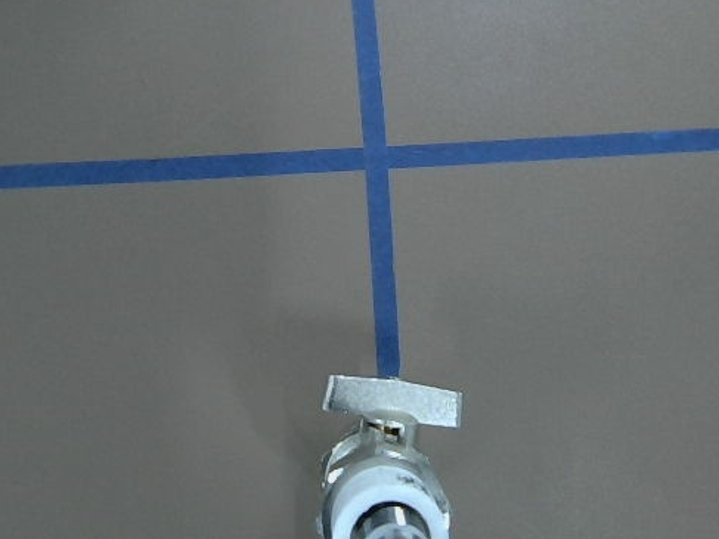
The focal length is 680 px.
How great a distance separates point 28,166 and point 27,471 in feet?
0.419

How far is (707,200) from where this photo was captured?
29.9cm

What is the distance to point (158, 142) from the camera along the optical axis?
0.289 metres

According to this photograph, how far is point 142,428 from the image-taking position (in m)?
0.285

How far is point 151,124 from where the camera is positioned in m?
0.289

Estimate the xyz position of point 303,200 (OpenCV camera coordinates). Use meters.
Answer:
(-0.024, -0.030, 0.291)

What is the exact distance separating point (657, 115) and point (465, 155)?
3.43 inches

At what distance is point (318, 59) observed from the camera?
0.963ft

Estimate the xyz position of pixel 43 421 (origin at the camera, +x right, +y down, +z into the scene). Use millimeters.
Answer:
(-131, 63, 284)

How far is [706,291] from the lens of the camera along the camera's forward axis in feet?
0.976

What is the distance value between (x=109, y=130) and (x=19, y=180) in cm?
4.3

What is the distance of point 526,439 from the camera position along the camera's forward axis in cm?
29.2

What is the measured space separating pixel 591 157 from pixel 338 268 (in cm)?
12.0

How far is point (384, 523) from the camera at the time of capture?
19.2 centimetres

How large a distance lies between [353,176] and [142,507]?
164 mm

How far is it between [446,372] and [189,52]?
17.7cm

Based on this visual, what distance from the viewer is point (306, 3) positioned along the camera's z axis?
294mm

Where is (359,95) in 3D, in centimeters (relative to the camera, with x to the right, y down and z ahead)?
(0.0, -7.6, 29.4)
